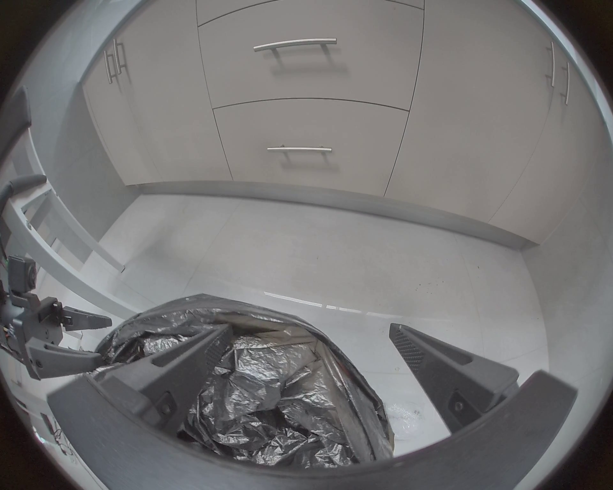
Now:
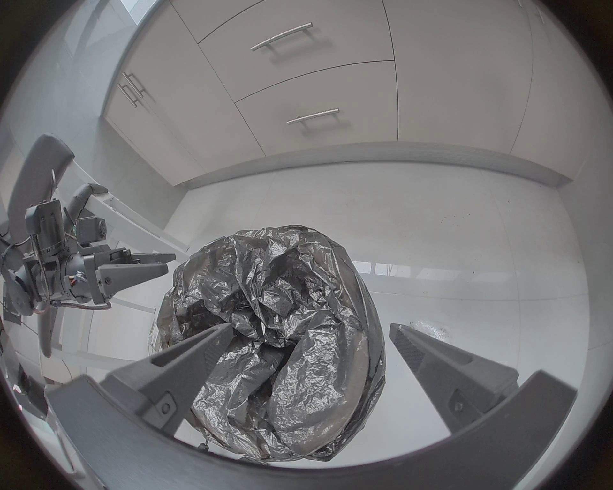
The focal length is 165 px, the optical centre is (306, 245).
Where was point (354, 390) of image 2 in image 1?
moved
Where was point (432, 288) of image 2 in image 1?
[404, 363]
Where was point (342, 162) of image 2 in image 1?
[317, 205]
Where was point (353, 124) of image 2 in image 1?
[341, 170]
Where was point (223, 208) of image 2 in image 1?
[172, 229]
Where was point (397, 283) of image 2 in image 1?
[368, 359]
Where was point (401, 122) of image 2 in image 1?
[393, 179]
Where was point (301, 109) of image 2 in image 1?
[288, 138]
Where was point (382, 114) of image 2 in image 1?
[376, 166]
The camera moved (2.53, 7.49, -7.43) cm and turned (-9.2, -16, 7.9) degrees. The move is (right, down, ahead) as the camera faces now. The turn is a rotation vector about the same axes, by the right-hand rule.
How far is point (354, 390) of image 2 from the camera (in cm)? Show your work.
Same point in image 1: it moved, so can't triangulate
Estimated depth ≈ 8.8 cm
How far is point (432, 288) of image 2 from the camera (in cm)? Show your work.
Same point in image 1: (404, 363)
Lens distortion: too large to triangulate
Estimated depth ≈ 30.4 cm
